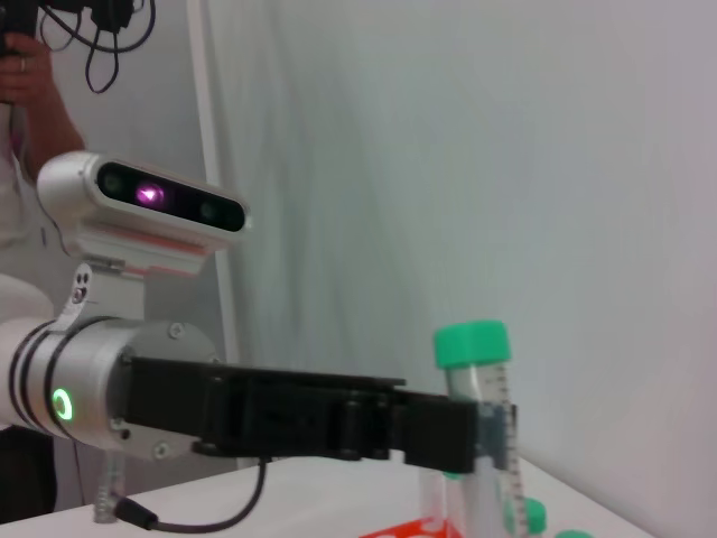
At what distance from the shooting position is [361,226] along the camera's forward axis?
0.99 metres

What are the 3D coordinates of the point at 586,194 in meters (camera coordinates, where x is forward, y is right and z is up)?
(0.587, 0.190, 0.066)

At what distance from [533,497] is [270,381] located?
48.0 centimetres

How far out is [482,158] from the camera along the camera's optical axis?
0.71 meters

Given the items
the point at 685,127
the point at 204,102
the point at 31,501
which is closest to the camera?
the point at 685,127

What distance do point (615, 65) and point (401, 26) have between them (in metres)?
0.35

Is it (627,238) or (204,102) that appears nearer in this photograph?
(627,238)

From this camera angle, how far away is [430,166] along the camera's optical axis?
0.81 metres

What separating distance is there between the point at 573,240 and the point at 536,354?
128 millimetres

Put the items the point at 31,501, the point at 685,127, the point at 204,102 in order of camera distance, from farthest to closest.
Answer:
1. the point at 204,102
2. the point at 31,501
3. the point at 685,127

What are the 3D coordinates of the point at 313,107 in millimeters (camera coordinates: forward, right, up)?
(1101, -86, 265)

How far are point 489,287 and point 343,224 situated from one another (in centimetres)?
36.9

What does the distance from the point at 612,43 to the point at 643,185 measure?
11.8cm

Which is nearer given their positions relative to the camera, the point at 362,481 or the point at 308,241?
the point at 362,481

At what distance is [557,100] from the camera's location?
23.85 inches

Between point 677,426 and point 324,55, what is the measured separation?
750 mm

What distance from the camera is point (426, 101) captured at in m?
0.80

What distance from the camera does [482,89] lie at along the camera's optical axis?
70.3 centimetres

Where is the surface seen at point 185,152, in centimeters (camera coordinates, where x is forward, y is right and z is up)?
(156.9, -41.6, 27.1)

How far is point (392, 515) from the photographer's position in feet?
1.98

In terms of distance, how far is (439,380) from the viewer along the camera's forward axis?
842mm

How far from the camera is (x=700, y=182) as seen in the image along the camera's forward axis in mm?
487
